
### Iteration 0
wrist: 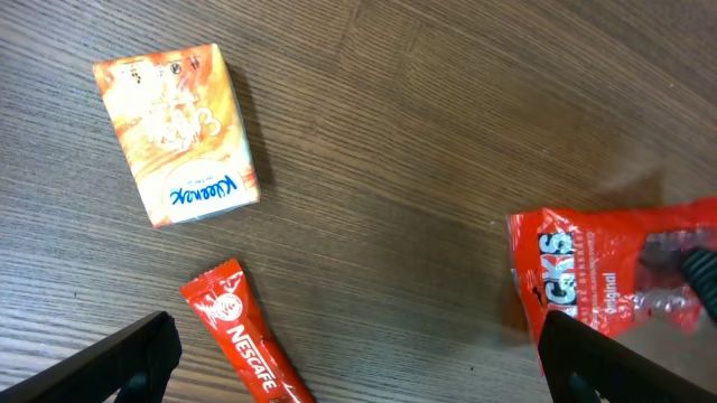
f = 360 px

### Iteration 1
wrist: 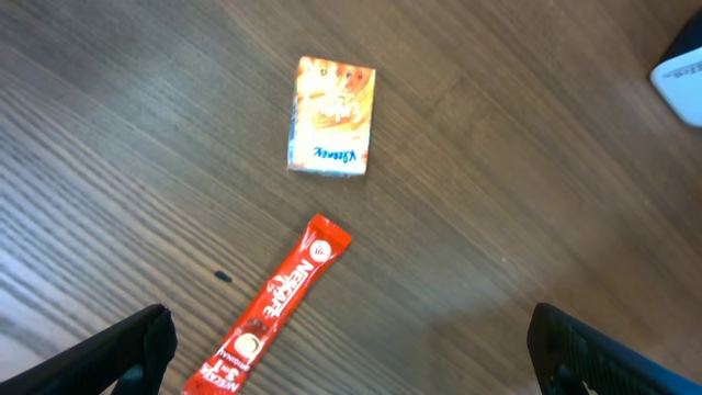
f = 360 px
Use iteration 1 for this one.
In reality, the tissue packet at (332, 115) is 5.3 cm wide.
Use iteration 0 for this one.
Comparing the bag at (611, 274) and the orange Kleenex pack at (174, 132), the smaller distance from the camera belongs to the orange Kleenex pack.
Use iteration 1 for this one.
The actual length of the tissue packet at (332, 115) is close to 7.5 cm.
